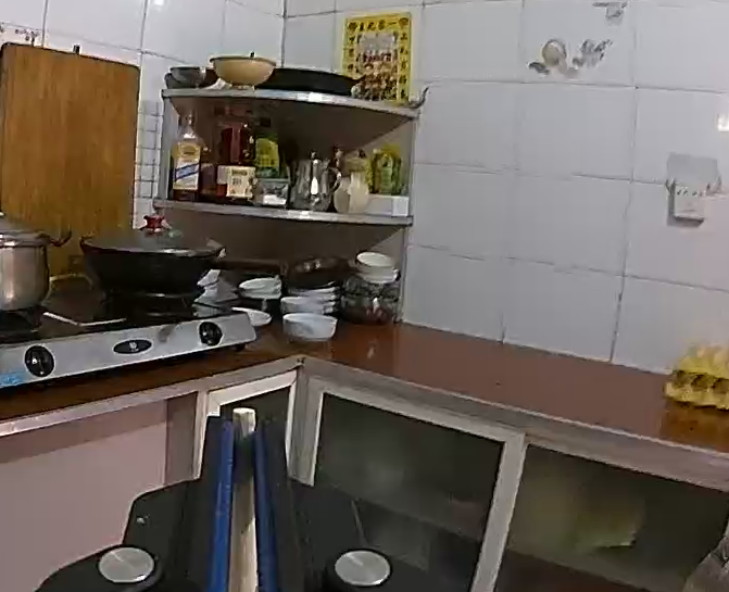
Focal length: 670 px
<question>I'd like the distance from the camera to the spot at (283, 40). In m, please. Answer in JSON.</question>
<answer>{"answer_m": 2.211}</answer>
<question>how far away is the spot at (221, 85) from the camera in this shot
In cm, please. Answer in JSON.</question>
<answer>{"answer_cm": 175.8}</answer>
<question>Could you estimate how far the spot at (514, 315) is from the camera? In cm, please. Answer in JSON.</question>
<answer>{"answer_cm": 188.5}</answer>
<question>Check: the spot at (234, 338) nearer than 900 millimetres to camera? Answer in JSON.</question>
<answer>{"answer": false}</answer>
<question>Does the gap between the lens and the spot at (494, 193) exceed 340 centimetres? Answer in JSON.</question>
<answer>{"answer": false}</answer>
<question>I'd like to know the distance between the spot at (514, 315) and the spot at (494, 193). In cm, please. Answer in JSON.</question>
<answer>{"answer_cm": 34.6}</answer>
